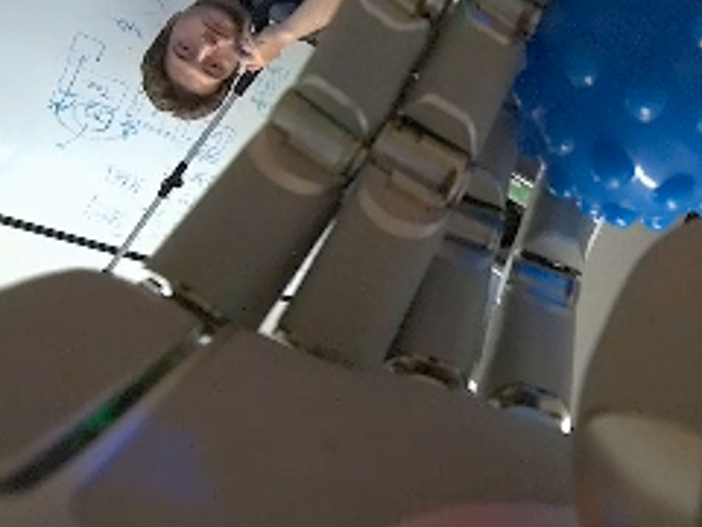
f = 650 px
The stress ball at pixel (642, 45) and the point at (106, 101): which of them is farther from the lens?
The point at (106, 101).
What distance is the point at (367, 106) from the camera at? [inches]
3.8 in.
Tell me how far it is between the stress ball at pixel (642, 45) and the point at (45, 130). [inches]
79.2 in.
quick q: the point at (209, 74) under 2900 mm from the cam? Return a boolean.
True
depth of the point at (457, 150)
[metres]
0.098 m.
